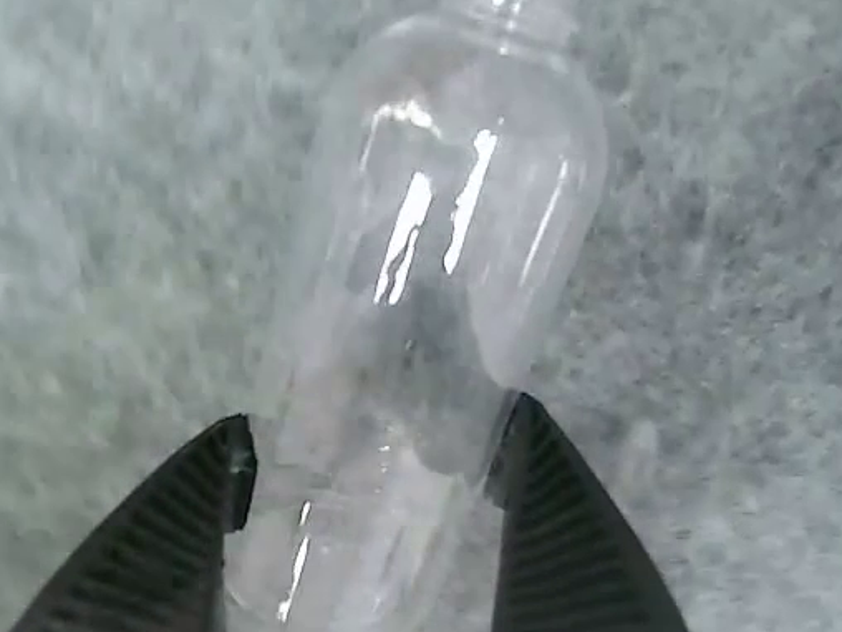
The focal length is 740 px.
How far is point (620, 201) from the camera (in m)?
0.132
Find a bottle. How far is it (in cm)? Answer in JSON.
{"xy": [456, 171], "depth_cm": 11.6}
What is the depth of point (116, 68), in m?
0.124
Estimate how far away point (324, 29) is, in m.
0.122
